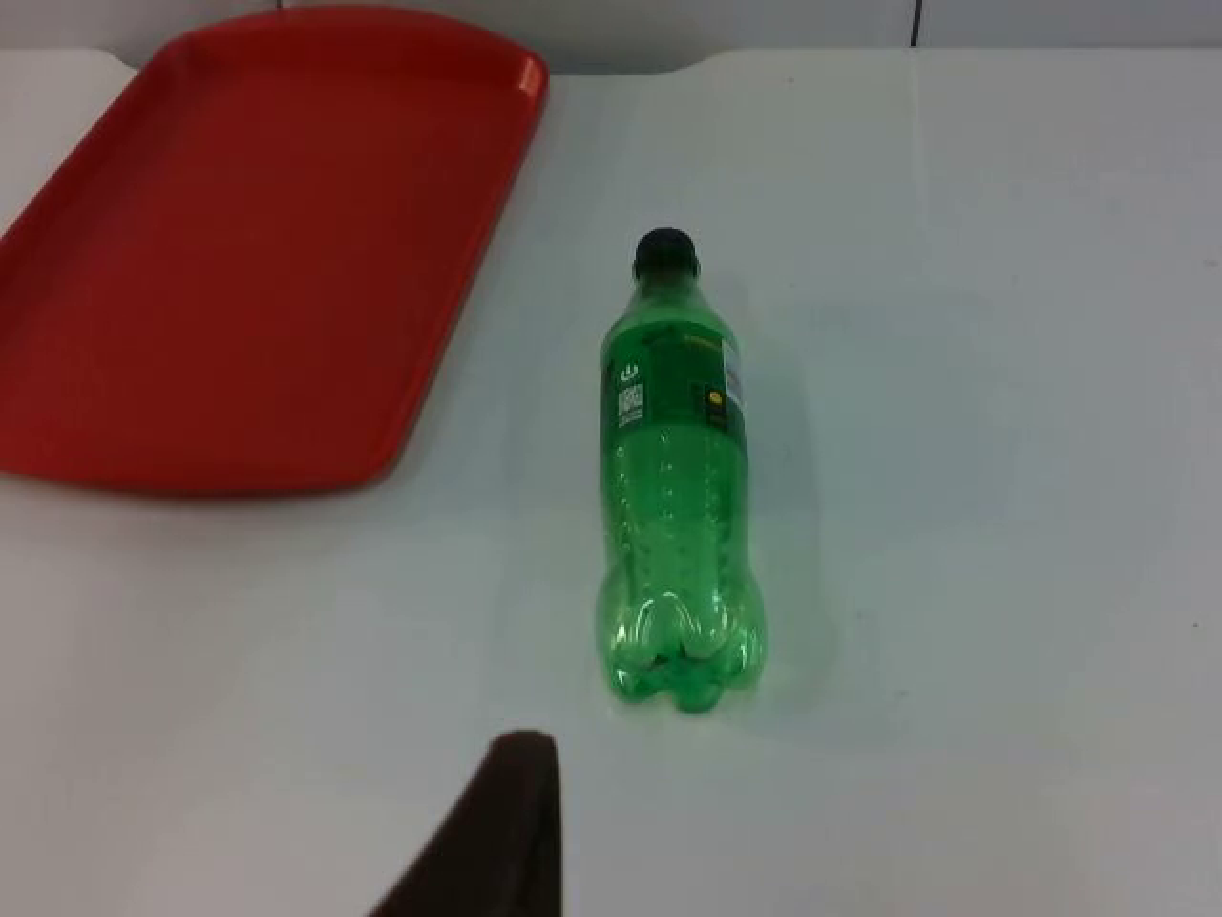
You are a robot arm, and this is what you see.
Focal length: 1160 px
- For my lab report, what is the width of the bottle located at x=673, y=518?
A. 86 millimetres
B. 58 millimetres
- B. 58 millimetres
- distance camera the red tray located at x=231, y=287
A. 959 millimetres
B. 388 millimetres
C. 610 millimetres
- C. 610 millimetres
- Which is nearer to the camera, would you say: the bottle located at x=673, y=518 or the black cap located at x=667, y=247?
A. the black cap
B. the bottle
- B. the bottle
